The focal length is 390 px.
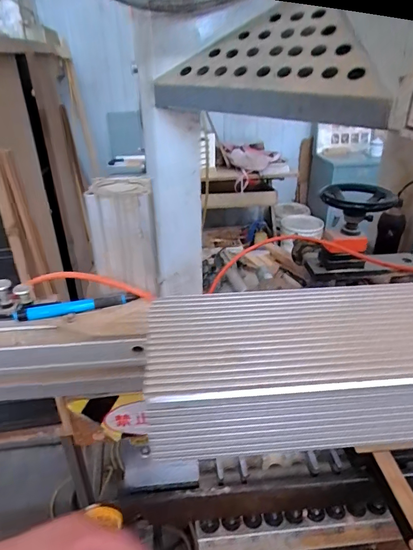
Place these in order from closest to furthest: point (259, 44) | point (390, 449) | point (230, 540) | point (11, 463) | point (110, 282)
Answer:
1. point (110, 282)
2. point (390, 449)
3. point (230, 540)
4. point (259, 44)
5. point (11, 463)

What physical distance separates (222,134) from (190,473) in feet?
8.216

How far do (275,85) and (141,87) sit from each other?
375 mm

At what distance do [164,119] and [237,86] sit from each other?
216 millimetres

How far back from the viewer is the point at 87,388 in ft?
1.370

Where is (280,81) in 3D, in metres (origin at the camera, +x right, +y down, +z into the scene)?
(0.120, -0.313, 0.625)

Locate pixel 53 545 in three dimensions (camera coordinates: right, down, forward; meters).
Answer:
(-0.117, 0.207, 0.295)

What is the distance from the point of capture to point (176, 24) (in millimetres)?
678

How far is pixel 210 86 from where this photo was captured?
0.684 m

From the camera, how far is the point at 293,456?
1.814ft

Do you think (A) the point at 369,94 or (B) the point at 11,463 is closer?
(A) the point at 369,94

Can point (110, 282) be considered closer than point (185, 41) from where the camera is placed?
Yes

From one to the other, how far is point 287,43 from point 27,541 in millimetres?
751

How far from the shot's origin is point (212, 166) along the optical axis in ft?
8.842

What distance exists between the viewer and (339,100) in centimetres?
58.1

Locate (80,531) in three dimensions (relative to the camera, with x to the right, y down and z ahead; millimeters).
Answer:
(-99, 202, 303)

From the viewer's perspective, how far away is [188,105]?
747 mm

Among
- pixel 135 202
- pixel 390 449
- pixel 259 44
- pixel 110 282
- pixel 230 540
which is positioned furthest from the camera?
pixel 259 44

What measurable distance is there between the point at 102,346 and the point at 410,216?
979mm

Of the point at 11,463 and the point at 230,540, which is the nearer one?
the point at 230,540

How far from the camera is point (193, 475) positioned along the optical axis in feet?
1.726

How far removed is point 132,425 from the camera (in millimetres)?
450

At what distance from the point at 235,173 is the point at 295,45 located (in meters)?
2.209
